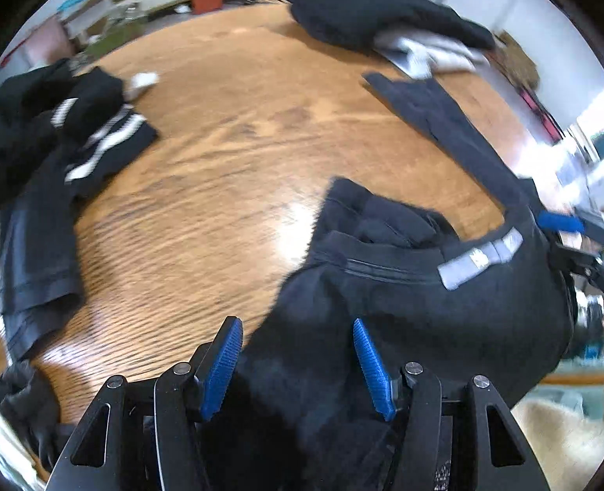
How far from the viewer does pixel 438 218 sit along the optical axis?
0.156m

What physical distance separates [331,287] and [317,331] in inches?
1.03

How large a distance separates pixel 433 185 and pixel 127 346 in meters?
0.270

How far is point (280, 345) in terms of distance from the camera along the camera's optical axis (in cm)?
12.2

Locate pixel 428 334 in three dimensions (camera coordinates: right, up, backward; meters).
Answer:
(0.075, -0.052, -0.123)

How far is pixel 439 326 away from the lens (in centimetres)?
12.4

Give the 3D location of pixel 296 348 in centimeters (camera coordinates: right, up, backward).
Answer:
(-0.3, -5.4, -12.0)

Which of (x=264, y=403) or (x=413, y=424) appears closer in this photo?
(x=413, y=424)

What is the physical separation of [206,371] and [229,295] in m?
0.075

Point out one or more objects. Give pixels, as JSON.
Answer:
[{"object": "wooden table", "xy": [242, 128]}, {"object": "grey waistband label", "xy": [480, 257]}]

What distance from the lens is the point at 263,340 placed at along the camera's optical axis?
12.4 cm

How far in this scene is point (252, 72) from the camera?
0.712ft

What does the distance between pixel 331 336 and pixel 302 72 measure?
0.266 m

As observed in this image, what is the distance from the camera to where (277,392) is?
0.357 ft

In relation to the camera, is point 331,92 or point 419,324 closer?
point 419,324

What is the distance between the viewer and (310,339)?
0.122 meters

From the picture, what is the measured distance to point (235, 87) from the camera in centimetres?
20.7

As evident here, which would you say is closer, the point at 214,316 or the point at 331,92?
the point at 214,316
